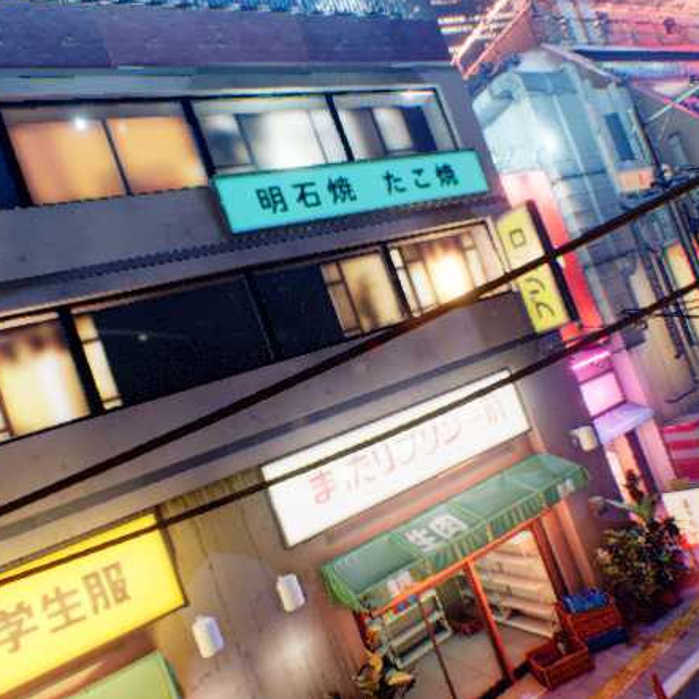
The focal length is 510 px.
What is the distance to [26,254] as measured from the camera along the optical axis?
6771mm

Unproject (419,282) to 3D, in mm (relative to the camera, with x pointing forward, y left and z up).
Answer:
(10455, -1403, 1304)

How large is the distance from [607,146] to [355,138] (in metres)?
9.87

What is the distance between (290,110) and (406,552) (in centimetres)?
828

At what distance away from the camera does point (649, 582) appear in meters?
9.34

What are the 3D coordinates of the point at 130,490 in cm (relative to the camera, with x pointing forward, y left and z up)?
(655, 292, -190)

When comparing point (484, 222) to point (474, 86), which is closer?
point (484, 222)

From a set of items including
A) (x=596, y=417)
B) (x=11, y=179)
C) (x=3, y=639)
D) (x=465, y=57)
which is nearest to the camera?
(x=3, y=639)

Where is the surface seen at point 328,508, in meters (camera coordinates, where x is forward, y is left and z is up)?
(7.83, 0.33, -2.53)

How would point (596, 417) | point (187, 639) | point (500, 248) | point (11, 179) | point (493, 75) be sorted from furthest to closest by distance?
point (493, 75), point (596, 417), point (500, 248), point (11, 179), point (187, 639)

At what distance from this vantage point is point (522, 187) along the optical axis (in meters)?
14.1

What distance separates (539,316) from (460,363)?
86.8 inches

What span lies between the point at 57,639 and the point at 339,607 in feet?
12.8

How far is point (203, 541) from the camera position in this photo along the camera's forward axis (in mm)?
7036

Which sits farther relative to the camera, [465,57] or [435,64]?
[465,57]

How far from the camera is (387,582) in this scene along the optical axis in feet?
23.1

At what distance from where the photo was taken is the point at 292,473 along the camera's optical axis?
249 centimetres

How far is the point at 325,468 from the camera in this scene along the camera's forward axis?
26.2 feet

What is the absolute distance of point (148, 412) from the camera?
6.91 m

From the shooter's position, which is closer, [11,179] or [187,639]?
[187,639]

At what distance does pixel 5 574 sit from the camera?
580 centimetres

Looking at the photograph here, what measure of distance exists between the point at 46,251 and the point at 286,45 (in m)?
5.76

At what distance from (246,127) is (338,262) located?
293 cm
